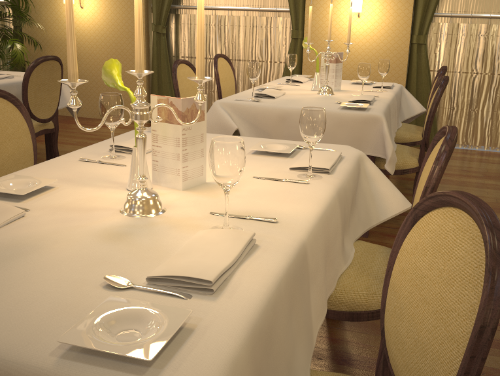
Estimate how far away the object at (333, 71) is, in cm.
419.8
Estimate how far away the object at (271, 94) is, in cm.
383.3
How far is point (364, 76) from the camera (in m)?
3.814
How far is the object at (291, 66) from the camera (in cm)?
452.5
